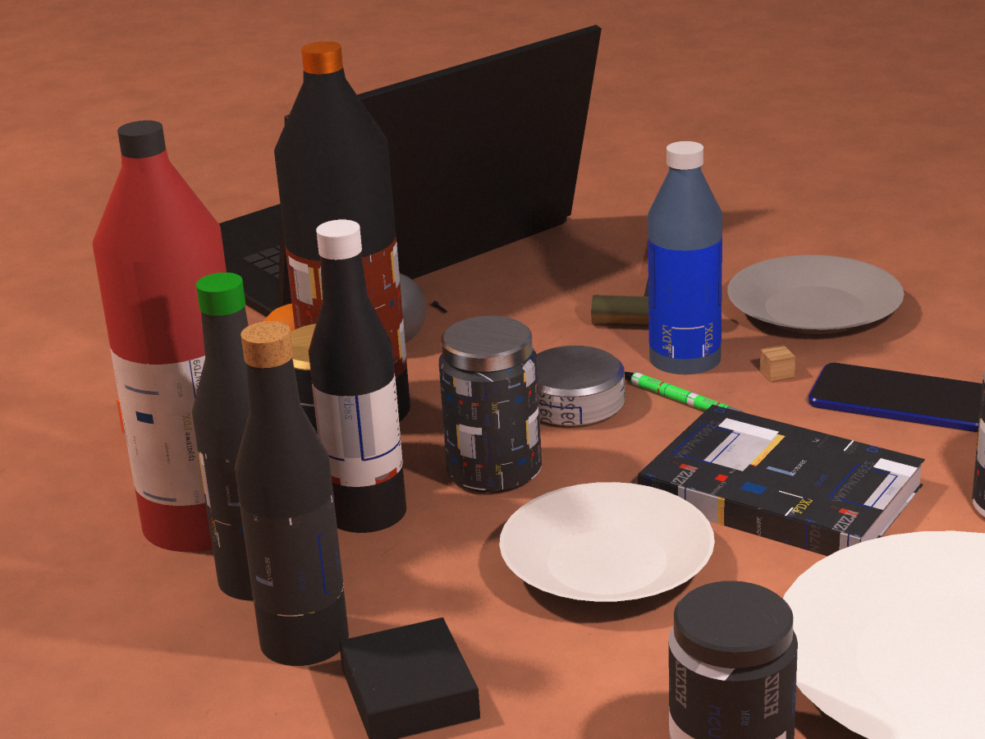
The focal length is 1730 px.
[INFO] larger camera distance the box at x=409, y=680 or the can at x=579, y=386: can
[INFO] closest to lens, the surface at x=31, y=347 or the bottle at x=158, y=329: bottle at x=158, y=329
[INFO] closer one (the surface at x=786, y=644, the surface at x=475, y=440): surface at x=786, y=644
[INFO] lens-to-surface at x=507, y=338 distance (metres): 1.3
